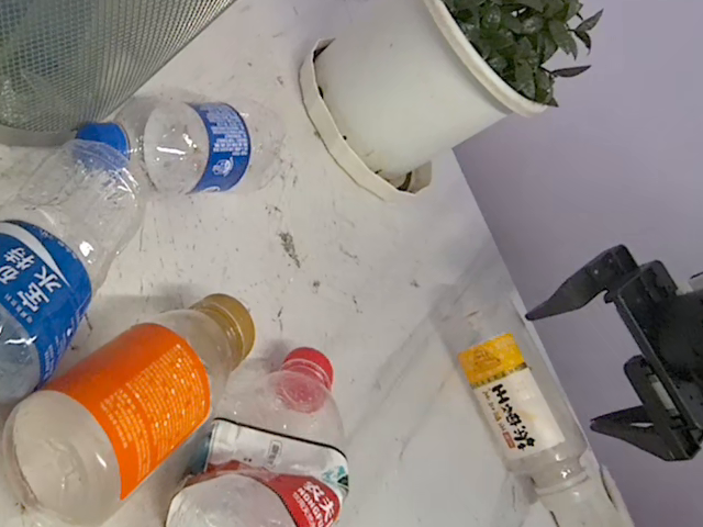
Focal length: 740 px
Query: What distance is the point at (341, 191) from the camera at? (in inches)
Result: 25.7
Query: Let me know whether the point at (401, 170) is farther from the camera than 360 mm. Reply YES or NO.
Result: YES.
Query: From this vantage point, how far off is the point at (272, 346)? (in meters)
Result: 0.501
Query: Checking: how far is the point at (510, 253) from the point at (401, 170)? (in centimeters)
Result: 26.6
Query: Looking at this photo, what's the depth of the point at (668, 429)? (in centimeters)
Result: 62.1
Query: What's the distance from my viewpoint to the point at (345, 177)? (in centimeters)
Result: 67.4
